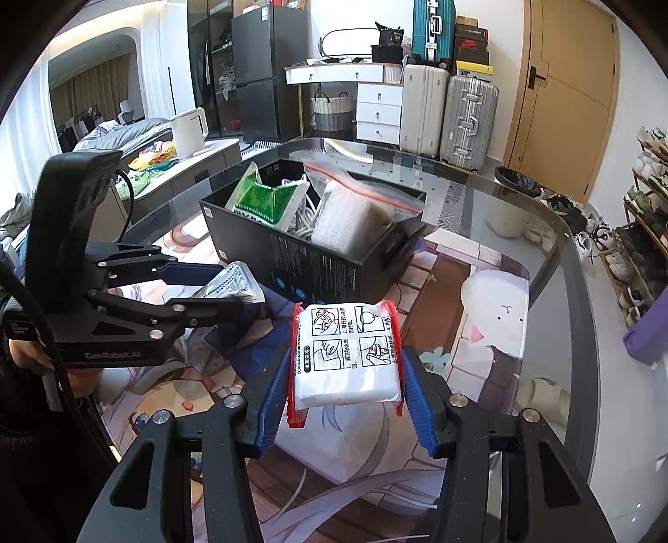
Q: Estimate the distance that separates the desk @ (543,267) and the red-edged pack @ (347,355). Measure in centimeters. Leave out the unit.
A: 32.5
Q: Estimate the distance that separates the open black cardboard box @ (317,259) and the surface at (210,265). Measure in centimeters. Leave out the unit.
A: 9.7
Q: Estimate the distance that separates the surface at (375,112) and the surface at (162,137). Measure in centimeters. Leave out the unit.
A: 157.1
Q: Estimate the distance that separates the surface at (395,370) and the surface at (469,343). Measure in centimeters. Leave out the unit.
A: 12.1
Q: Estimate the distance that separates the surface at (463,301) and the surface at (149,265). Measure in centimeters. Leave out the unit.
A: 27.2
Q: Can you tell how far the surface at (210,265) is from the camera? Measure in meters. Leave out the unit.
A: 0.188
